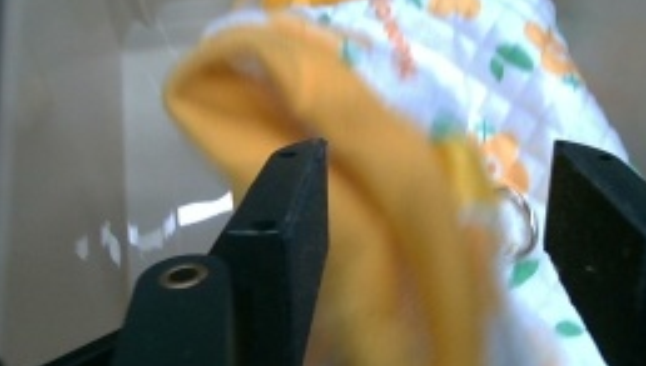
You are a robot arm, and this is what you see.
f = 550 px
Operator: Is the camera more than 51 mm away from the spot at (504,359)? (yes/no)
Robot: Yes.
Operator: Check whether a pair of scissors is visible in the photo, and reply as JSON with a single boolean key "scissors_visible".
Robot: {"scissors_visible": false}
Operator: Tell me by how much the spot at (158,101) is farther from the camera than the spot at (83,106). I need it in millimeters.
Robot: 39 mm.
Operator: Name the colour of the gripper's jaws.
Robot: black
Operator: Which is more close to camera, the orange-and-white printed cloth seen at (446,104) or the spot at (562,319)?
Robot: The spot at (562,319).
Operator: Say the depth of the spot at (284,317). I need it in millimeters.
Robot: 77 mm.
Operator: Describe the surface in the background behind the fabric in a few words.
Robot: a smooth, shiny greyish surface
